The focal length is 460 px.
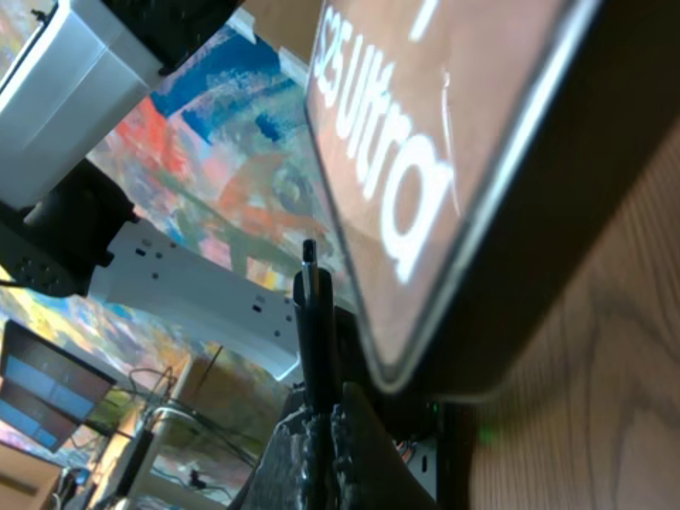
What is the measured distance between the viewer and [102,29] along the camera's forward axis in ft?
0.666

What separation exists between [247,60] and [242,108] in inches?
4.04

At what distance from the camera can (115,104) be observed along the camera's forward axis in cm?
23.3

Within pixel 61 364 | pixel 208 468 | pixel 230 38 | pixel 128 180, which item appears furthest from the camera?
pixel 208 468

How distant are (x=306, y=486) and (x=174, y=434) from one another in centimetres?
180.9

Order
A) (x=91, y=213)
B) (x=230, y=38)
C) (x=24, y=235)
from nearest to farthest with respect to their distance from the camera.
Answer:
(x=24, y=235), (x=91, y=213), (x=230, y=38)

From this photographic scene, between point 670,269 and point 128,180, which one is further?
point 128,180

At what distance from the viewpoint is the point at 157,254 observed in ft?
1.193

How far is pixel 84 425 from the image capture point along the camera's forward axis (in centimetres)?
171.5

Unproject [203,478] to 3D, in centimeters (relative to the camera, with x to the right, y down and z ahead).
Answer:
(-63.2, 102.8, 207.8)

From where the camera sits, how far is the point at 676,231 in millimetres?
389

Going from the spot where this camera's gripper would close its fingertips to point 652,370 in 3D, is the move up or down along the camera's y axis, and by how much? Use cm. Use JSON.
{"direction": "down", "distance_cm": 4.9}

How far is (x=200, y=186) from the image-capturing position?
3.557ft

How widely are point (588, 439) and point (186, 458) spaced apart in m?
1.995

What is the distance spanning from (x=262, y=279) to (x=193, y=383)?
1.763 ft

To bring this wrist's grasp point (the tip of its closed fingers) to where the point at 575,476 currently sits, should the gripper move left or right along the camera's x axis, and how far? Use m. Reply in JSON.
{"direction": "right", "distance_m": 0.178}

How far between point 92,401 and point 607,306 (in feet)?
5.378

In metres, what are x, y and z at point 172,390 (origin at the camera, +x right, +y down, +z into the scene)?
(-0.585, 0.470, 1.562)

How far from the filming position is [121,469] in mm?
1353

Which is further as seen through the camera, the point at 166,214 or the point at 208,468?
the point at 208,468

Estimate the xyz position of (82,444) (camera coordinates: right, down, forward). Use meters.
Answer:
(-1.279, 0.940, 2.198)

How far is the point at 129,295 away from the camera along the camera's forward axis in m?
0.348

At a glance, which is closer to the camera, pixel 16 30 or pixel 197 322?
pixel 197 322

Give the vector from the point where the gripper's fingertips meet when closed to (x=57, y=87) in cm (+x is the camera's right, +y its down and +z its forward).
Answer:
(-14.1, -12.2, 13.4)

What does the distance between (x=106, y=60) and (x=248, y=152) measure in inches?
31.29

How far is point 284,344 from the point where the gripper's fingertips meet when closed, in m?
0.304

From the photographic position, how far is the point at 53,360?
4.553ft
